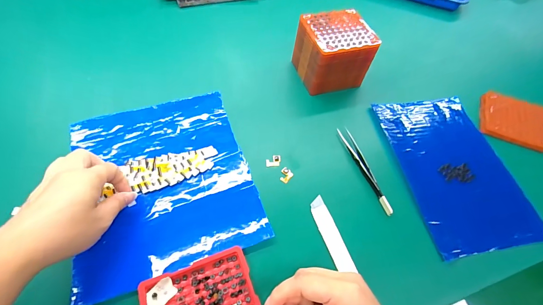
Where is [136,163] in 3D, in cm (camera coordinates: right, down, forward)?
(-16.2, 1.4, 34.8)

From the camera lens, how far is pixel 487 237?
32.5cm

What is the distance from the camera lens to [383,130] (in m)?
0.392

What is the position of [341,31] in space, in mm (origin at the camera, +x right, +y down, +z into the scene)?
(95, -164, 392)

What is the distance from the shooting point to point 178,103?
40.4 centimetres

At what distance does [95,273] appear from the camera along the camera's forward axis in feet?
0.927

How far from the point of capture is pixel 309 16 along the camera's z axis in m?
0.407

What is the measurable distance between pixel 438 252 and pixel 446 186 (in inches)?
3.49

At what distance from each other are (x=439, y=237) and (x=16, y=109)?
1.810ft

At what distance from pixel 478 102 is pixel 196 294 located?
0.487 m

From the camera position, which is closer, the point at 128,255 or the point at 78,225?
the point at 78,225

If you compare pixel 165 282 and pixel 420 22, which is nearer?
pixel 165 282

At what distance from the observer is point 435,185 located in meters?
0.356

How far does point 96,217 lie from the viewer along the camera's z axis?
249 mm

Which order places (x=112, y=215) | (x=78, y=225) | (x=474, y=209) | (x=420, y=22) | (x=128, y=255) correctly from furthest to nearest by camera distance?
(x=420, y=22)
(x=474, y=209)
(x=128, y=255)
(x=112, y=215)
(x=78, y=225)

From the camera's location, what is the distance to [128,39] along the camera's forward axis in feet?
1.526

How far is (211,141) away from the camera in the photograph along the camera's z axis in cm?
37.2

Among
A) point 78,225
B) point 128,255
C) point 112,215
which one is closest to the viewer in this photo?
point 78,225

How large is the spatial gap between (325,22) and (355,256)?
30.7cm

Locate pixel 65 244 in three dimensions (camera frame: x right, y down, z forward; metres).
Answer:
(-0.160, 0.072, 0.226)

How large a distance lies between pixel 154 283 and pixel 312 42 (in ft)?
1.116

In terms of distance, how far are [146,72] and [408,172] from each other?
393mm

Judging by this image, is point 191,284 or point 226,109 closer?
point 191,284
